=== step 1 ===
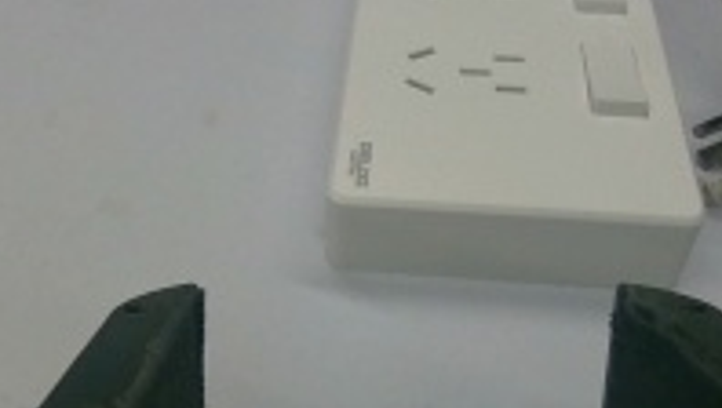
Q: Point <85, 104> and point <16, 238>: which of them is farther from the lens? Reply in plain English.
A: Probably point <85, 104>.
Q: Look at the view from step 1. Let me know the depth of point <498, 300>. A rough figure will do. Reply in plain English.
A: About 19 cm from the camera.
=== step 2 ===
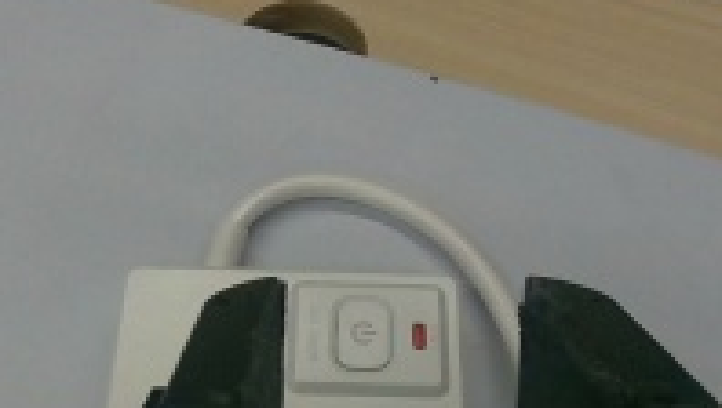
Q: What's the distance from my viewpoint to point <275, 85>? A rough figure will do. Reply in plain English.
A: Its depth is about 26 cm.
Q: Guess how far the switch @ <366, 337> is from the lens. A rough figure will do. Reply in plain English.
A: It's 19 cm away.
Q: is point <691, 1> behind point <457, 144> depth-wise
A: Yes.
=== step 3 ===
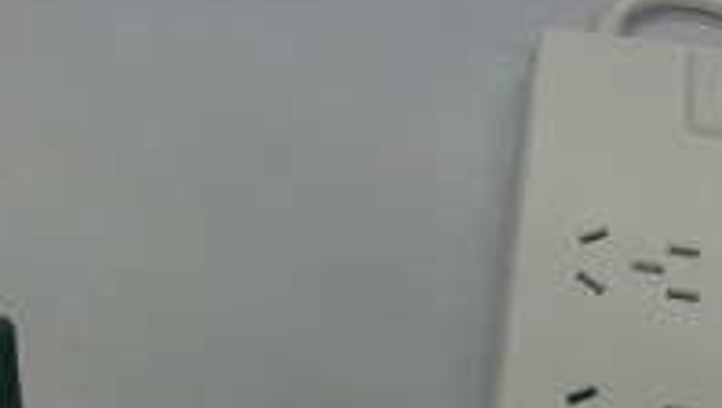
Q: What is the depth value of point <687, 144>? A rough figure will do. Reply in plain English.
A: Roughly 22 cm.
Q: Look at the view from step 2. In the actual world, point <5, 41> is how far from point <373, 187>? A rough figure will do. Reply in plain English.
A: approx 14 cm
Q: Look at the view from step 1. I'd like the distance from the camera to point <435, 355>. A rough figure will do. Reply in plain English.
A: Approximately 18 cm.
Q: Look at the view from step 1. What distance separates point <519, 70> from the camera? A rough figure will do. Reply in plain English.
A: Point <519, 70> sits about 21 cm away.
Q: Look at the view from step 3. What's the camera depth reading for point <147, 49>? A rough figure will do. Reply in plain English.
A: 28 cm or so.
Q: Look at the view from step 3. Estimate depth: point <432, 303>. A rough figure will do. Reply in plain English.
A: Estimated at 23 cm.
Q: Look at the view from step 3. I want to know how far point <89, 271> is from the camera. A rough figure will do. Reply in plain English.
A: It's roughly 23 cm from the lens.
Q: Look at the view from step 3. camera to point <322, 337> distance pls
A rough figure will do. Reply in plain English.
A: Point <322, 337> sits about 22 cm away.
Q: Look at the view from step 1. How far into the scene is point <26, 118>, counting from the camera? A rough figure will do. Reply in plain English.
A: The camera is 24 cm from point <26, 118>.
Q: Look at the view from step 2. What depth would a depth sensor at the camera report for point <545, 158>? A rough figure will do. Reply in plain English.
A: It's roughly 25 cm from the lens.
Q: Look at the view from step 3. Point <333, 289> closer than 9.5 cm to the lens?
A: No.
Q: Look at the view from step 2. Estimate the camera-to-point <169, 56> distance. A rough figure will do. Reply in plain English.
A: I'd estimate 27 cm.
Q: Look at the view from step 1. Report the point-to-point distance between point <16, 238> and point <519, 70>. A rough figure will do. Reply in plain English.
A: Looks like 14 cm.
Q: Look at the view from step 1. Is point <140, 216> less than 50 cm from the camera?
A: Yes.
